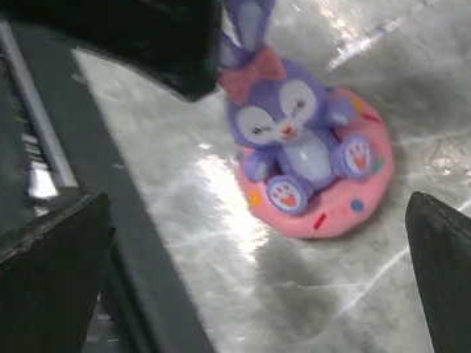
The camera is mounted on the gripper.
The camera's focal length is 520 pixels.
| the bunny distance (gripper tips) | 4.1 centimeters |
